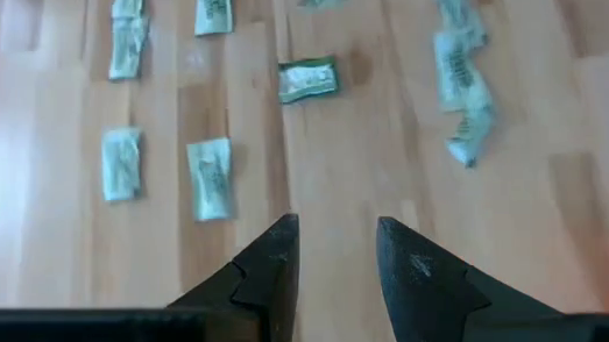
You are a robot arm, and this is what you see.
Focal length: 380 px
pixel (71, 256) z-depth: 29.2 cm.
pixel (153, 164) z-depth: 30.1 cm.
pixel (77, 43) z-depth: 34.1 cm.
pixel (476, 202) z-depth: 25.8 cm.
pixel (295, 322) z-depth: 25.7 cm.
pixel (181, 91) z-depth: 31.3 cm.
